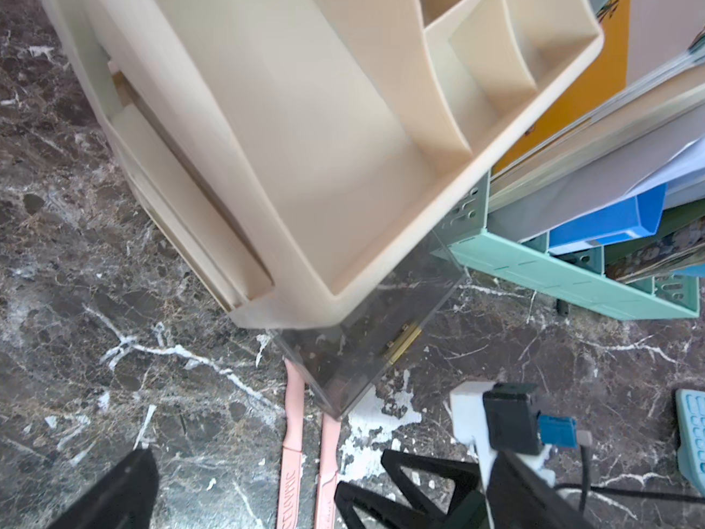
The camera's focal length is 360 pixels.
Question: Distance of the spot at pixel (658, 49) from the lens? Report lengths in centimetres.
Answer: 25.1 cm

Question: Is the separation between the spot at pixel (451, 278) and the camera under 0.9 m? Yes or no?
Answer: yes

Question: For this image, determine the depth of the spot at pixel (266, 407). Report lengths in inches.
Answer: 13.6 in

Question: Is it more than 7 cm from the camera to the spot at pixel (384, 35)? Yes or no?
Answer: yes

